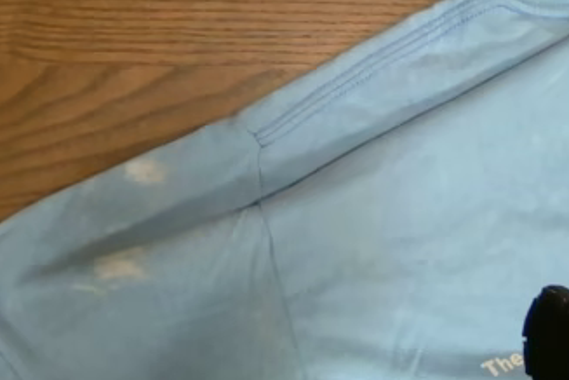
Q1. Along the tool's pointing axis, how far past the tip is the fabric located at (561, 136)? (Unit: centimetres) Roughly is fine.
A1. 19

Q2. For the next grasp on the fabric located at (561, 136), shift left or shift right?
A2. right

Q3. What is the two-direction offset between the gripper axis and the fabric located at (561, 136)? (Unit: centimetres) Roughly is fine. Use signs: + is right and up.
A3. [16, -7]

